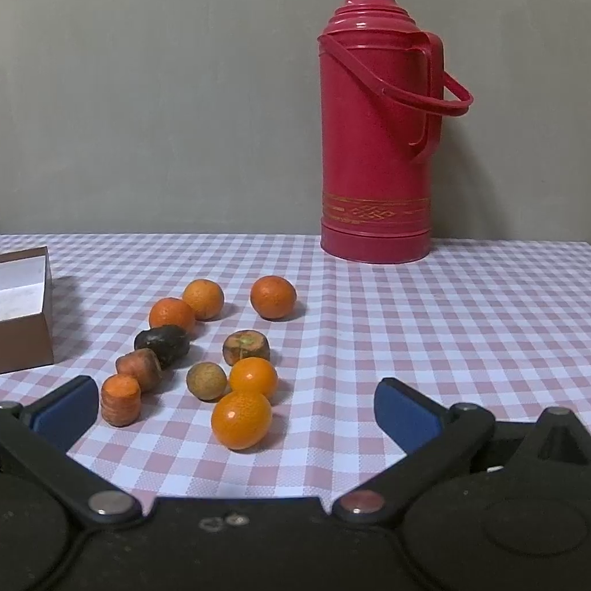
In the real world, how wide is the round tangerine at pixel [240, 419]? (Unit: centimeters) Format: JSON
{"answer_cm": 3.3}
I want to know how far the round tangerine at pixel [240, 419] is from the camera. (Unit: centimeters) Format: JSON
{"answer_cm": 22.5}
